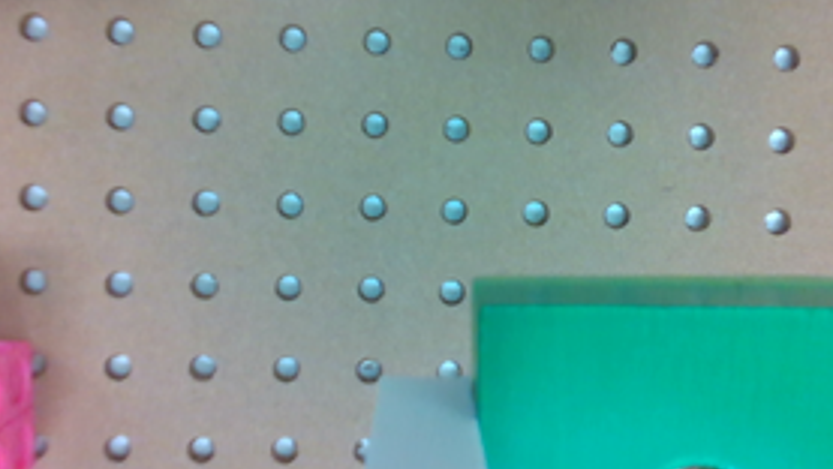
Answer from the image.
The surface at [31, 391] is 0 cm above the table.
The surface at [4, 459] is 2 cm above the table.
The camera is 28 cm above the table.
